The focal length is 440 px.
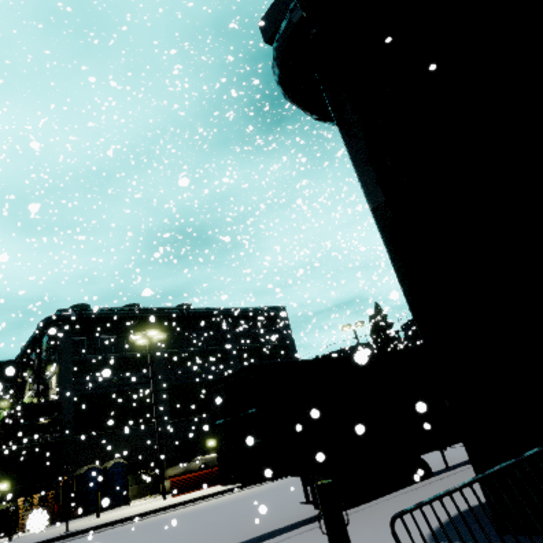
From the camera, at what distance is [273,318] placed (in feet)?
160

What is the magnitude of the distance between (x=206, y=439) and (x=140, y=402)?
6792 millimetres

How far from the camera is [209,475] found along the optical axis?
1161 inches

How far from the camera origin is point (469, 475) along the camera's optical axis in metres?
12.0

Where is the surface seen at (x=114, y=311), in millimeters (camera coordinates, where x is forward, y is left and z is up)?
(37722, 13824, -3469)

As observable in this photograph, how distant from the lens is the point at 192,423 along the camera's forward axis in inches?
1574

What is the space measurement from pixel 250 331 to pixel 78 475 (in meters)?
21.0

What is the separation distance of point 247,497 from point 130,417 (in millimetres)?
18576

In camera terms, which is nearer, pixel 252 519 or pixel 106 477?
pixel 252 519

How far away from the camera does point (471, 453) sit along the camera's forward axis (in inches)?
266

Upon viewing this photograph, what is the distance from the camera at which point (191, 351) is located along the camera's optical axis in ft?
140

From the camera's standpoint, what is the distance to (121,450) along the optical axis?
35.5 metres

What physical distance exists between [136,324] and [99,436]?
9.58 metres

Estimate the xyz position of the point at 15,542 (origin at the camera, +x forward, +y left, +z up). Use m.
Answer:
(21.45, 12.15, -12.60)

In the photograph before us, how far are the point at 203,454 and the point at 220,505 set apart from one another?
65.8 ft

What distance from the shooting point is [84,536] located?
65.7 ft

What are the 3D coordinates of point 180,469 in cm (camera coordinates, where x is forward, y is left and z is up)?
(3474, 713, -1471)

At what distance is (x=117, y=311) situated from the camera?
37.9 m

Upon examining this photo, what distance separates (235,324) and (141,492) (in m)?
17.3

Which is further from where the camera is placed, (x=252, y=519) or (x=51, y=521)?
(x=51, y=521)
